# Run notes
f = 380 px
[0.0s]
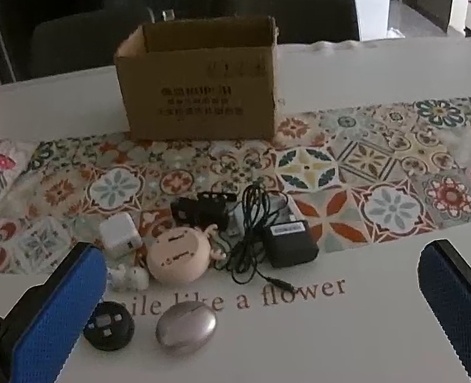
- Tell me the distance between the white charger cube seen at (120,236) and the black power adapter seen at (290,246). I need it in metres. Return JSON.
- {"value_m": 0.194}
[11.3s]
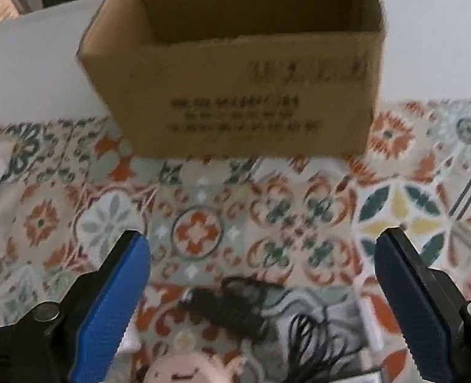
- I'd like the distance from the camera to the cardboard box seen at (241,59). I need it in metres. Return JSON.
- {"value_m": 0.242}
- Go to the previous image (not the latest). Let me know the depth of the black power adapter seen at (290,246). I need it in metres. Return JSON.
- {"value_m": 0.394}
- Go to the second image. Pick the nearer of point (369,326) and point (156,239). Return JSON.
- {"value": "point (369,326)"}
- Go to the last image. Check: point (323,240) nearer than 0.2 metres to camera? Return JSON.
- {"value": false}
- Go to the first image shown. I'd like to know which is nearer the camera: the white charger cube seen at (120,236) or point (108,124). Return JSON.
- {"value": "white charger cube seen at (120,236)"}
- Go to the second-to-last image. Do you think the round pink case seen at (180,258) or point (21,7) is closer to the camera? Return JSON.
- {"value": "round pink case seen at (180,258)"}
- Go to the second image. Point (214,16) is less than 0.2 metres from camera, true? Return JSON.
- {"value": false}
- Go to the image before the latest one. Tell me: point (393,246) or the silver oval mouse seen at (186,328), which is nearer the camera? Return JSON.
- {"value": "silver oval mouse seen at (186,328)"}
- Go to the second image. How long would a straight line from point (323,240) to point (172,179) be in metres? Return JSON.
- {"value_m": 0.161}
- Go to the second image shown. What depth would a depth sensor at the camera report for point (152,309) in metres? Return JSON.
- {"value_m": 0.317}
